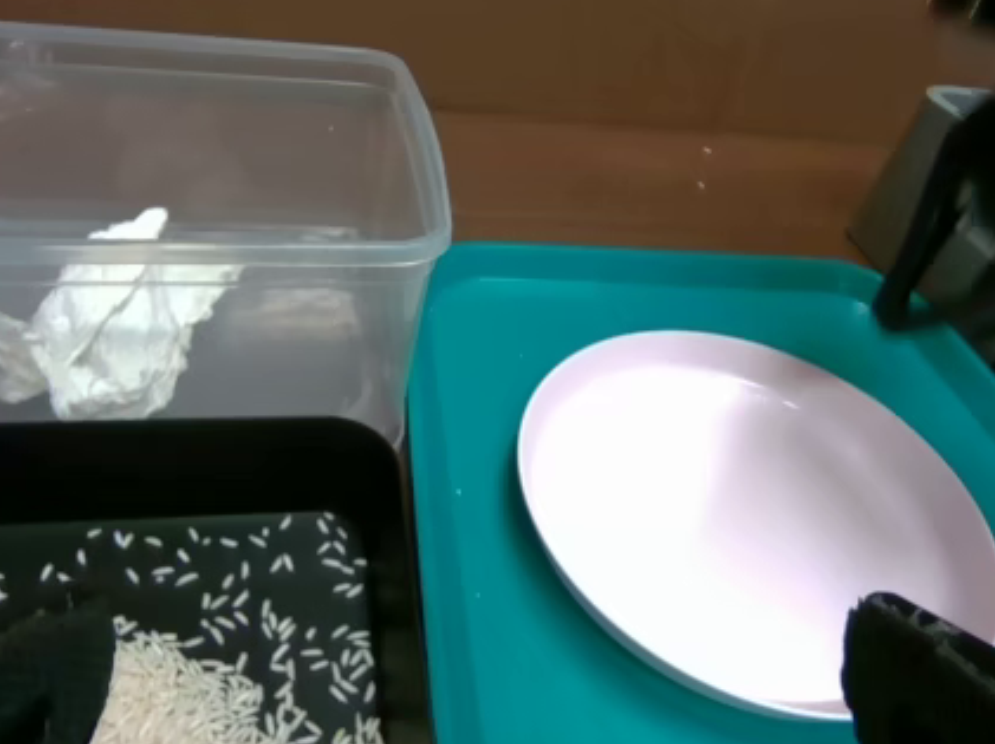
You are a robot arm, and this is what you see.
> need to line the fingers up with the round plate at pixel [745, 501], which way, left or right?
Right
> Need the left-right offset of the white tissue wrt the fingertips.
Left: 0.125 meters
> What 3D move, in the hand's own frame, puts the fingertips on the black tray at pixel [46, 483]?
Left: 0.147 meters, down: 0.080 meters and forward: 0.140 meters
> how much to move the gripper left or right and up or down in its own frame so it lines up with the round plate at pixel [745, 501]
Right: 0.110 meters and down: 0.124 meters
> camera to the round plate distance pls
Around 0.319 meters
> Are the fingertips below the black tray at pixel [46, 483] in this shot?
Yes
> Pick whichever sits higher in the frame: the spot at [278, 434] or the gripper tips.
The spot at [278, 434]
